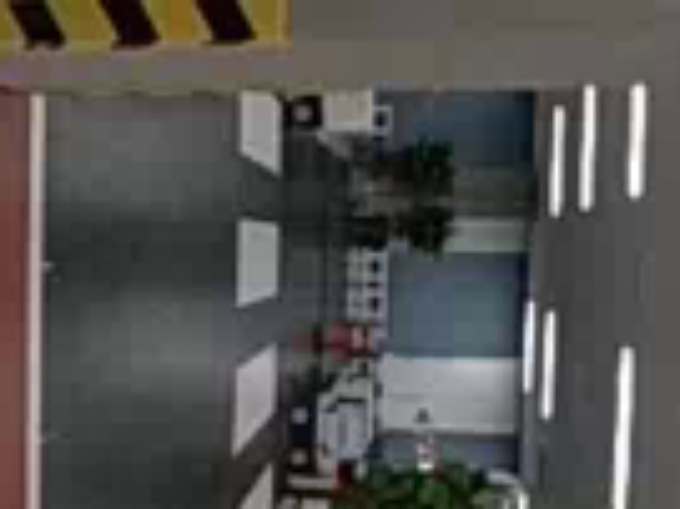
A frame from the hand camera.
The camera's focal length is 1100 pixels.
- Which one is farther, camera-wise: the spot at pixel (259, 2) or the spot at pixel (108, 299)?
- the spot at pixel (108, 299)
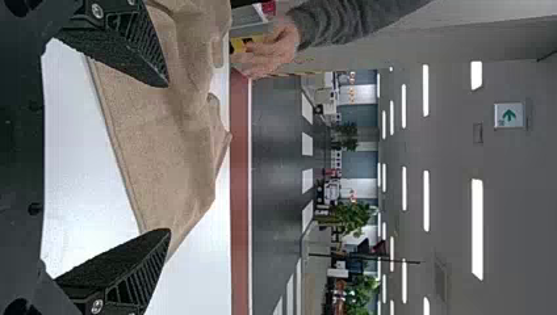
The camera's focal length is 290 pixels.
- Which one is farther, camera-wise: the spot at pixel (371, 278) or the spot at pixel (259, 32)?
- the spot at pixel (371, 278)
